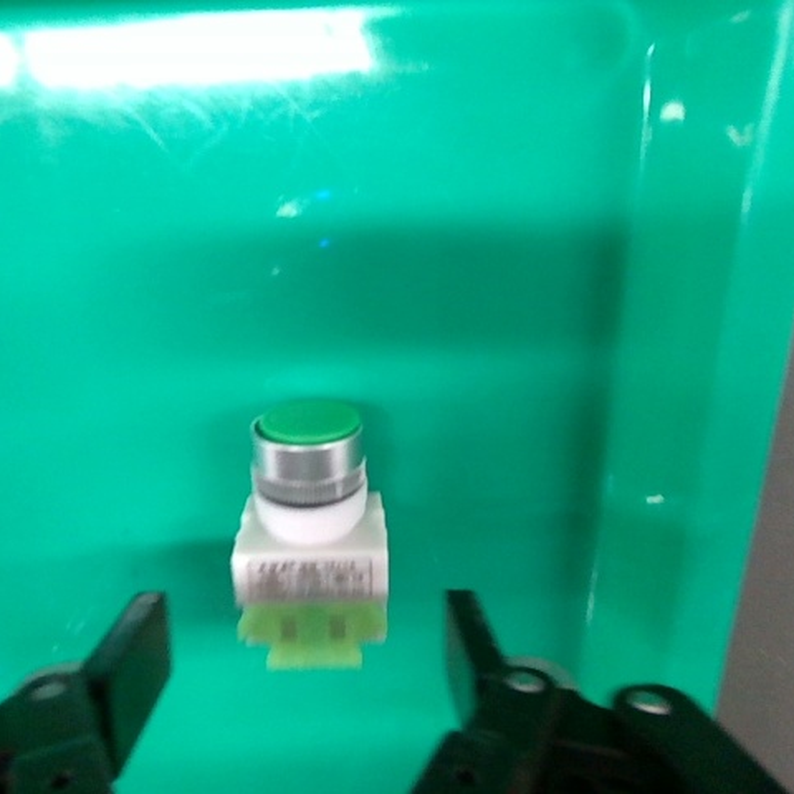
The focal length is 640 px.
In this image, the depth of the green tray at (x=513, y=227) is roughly 5.9 in.
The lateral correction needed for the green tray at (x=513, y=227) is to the right.
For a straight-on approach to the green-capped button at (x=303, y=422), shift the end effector 0.0 in to the left and 2.3 in up.
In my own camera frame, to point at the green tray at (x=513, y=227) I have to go up.
